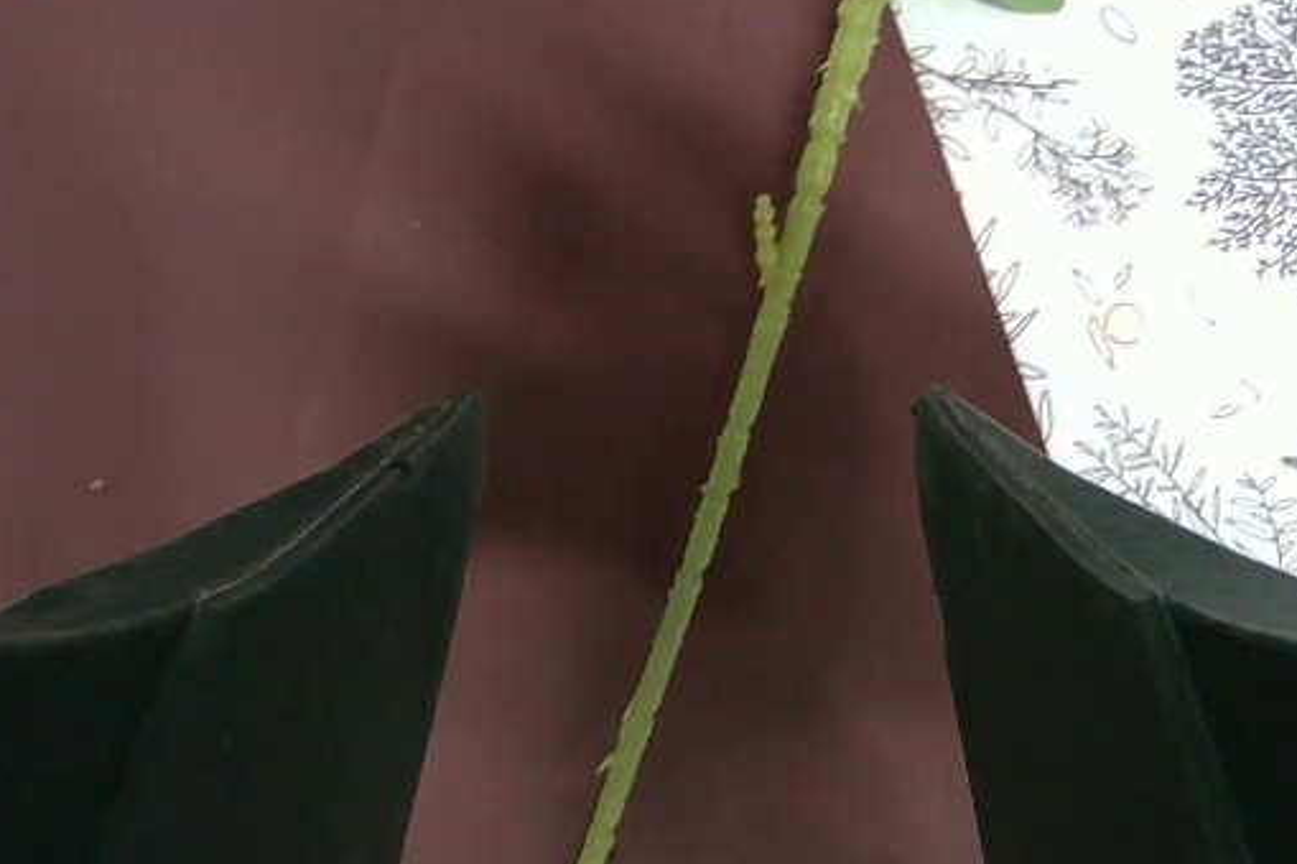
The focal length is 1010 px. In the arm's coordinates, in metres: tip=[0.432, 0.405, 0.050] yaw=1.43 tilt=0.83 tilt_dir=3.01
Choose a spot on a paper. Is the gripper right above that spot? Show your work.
Paper: at (1234, 169)
Where the gripper would land: (702, 385)
Offset right in the image ≈ 0.093 m
Offset up in the image ≈ 0.038 m
Image right, in the arm's axes = (cos(yaw), sin(yaw)) = (cos(1.43), sin(1.43)) = (0.140, 0.990)
Image up, in the arm's axes = (-sin(yaw), cos(yaw)) = (-0.990, 0.140)
Move = offset right × image right + offset up × image up = 0.093 × (0.140, 0.990) + 0.038 × (-0.990, 0.140) = (-0.025, 0.097) m
Target = tip + move = (0.432, 0.405) + (-0.025, 0.097) = (0.407, 0.502) m
Distance to move = √((-0.025)² + 0.097²) = 0.100 m
Lined up (within 0.02 m)? 0.100 ≥ 0.02, so no
